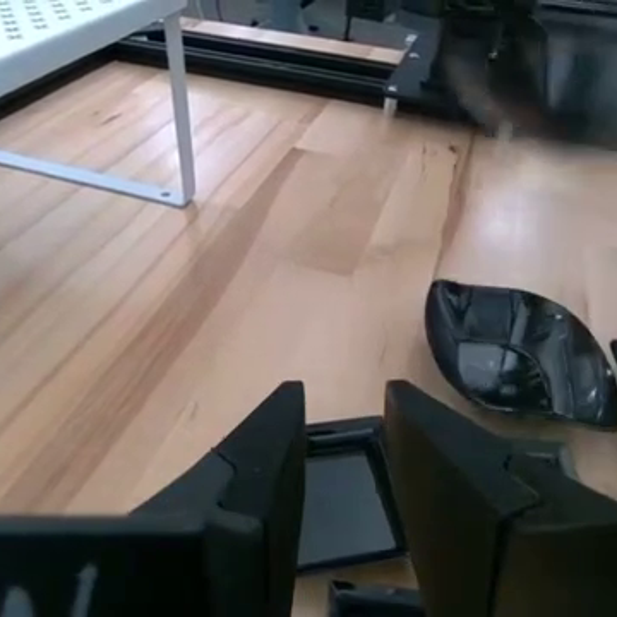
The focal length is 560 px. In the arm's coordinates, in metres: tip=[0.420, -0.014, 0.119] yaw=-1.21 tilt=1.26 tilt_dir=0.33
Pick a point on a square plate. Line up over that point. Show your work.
Square plate: pixel (345, 504)
Going straight down, the gripper lands: below the image
Gap right in the image ≈ 0.018 m
Gap up in the image ≈ 0.051 m
Image right, in the arm's axes = (cos(yaw), sin(yaw)) = (cos(-1.21), sin(-1.21)) = (0.353, -0.936)
Image up, in the arm's axes = (-sin(yaw), cos(yaw)) = (0.936, 0.353)
Move = gap right × image right + gap up × image up = 0.018 × (0.353, -0.936) + 0.051 × (0.936, 0.353) = (0.054, 0.001) m
Goal = tip + move = (0.420, -0.014) + (0.054, 0.001) = (0.474, -0.013) m
Length of the move = √(0.054² + 0.001²) = 0.054 m
Lined up before the move (within 0.02 m)? 0.054 ≥ 0.02, so no
